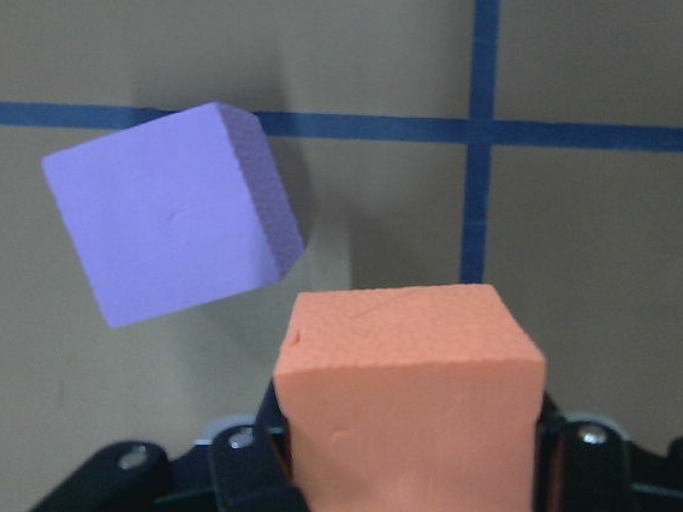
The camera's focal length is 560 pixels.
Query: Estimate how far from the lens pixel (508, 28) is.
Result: 214 mm
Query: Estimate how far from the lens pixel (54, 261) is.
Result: 248 mm
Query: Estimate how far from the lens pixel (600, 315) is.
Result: 231 mm
